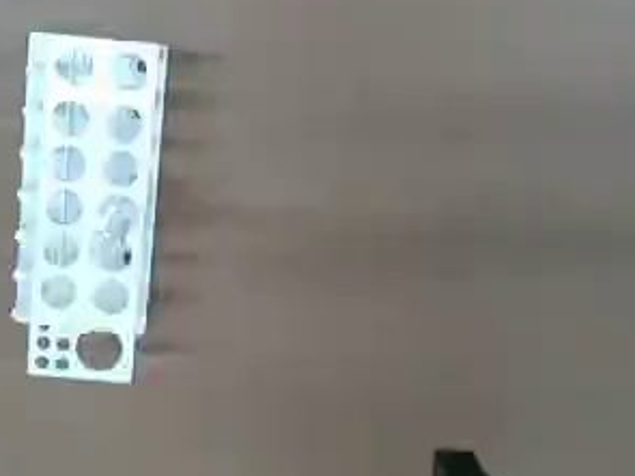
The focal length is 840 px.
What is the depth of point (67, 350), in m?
0.54
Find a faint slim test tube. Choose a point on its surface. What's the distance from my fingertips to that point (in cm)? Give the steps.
Where the fingertips would meet: pixel (192, 462), depth ≈ 15.6 cm
Faint slim test tube: pixel (110, 231), depth ≈ 53.4 cm
Forward = object depth - fingertip depth = 53.4 - 15.6 = 37.8 cm
Right of the fingertips ≈ -7.2 cm
Down from the fingertips ≈ -2.5 cm
Distance = √(forward² + right² + down²) = √(37.8² + (-7.2)² + (-2.5)²) = 38.6 cm
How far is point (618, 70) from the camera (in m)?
0.62
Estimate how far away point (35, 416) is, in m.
0.66
